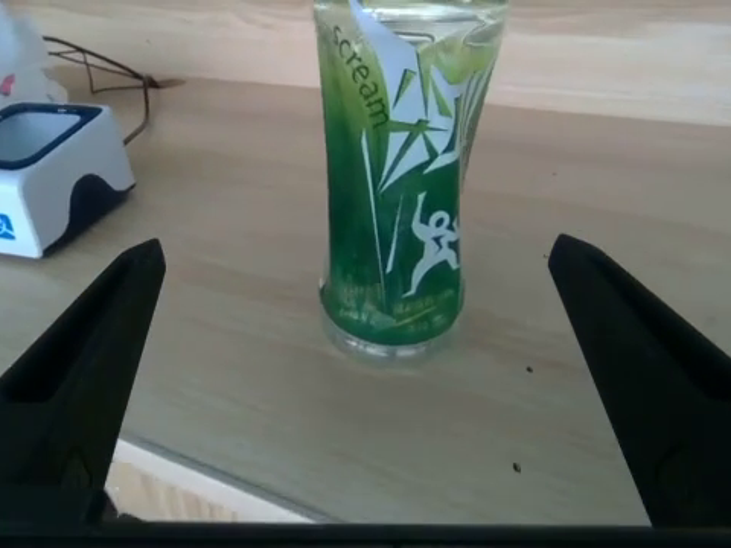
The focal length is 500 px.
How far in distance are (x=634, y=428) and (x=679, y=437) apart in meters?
0.01

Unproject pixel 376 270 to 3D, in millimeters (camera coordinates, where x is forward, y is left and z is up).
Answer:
(184, -3, 1)

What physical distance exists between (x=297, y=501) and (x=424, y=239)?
0.10 m

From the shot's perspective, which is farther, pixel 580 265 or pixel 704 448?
pixel 580 265

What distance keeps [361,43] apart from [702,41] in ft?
1.39

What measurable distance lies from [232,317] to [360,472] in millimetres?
112

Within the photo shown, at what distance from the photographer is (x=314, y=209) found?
1.161 feet

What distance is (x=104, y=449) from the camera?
0.267ft

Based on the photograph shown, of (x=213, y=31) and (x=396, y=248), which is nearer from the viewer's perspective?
(x=396, y=248)

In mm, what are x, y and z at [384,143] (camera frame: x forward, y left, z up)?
(157, -5, 41)

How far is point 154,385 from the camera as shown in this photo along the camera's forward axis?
221mm

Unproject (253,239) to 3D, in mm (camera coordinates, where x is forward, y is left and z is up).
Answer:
(320, 74, 22)

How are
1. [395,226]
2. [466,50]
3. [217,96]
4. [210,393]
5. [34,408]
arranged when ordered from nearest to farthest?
[34,408], [466,50], [395,226], [210,393], [217,96]

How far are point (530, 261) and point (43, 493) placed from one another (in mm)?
278

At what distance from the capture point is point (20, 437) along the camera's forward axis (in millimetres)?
62

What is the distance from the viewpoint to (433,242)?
0.18 meters

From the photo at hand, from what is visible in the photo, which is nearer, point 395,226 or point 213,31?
point 395,226

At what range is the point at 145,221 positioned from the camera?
340 mm

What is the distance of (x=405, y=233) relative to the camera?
0.17 metres

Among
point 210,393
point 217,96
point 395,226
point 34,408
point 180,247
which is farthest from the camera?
point 217,96

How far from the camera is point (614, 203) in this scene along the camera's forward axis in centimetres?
35.7

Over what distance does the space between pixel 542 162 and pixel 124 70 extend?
1.886 feet

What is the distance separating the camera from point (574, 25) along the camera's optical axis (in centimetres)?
45.2
